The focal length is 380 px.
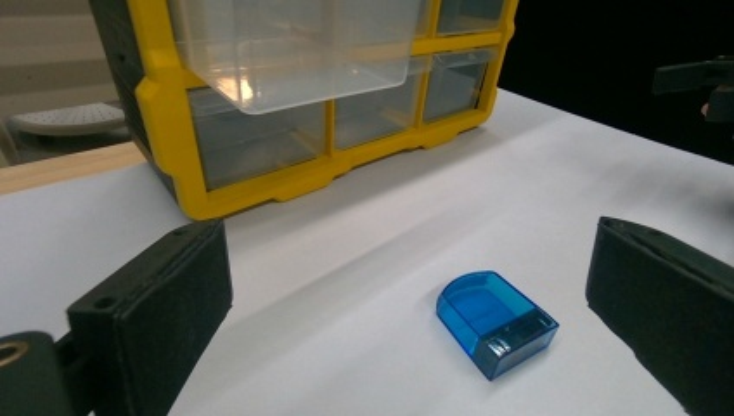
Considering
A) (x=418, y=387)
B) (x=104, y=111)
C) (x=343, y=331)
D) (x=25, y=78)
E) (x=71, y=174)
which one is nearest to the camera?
(x=418, y=387)

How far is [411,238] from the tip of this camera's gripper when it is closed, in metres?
0.195

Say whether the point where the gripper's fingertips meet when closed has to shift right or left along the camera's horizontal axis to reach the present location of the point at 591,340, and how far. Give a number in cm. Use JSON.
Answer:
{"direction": "right", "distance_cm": 13.2}

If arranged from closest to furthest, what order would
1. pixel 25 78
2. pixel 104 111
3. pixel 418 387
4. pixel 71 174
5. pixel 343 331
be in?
1. pixel 418 387
2. pixel 343 331
3. pixel 71 174
4. pixel 25 78
5. pixel 104 111

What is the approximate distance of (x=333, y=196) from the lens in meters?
0.345

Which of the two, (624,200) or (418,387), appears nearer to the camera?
(418,387)

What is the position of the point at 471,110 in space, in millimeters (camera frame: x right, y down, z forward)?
(136, -128, 489)

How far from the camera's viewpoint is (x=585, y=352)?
229mm

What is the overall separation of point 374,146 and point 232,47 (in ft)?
0.745

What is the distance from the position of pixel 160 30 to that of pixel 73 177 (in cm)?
24.7

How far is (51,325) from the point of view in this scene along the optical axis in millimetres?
215

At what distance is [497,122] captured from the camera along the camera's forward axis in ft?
1.737

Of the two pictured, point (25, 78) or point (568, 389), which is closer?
point (568, 389)

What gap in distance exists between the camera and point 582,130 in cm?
52.9

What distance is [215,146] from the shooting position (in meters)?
0.280

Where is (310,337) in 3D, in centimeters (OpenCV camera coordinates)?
(-3.4, 7.7, 22.3)

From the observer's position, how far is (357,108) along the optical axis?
0.359m

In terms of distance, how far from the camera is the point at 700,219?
362 mm

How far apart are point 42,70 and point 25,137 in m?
0.735

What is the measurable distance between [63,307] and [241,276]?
0.104m

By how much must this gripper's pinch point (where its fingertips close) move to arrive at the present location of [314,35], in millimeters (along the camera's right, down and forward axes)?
(-37, -95, 77)

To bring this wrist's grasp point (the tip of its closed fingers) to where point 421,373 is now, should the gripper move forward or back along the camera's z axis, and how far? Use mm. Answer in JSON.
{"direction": "forward", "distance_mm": 96}

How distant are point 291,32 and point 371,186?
0.198m

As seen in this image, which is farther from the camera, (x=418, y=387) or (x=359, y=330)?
(x=359, y=330)

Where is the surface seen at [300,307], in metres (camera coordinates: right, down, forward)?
(-0.043, 0.063, 0.240)

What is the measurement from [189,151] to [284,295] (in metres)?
0.116

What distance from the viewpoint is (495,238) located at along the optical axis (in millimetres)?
315
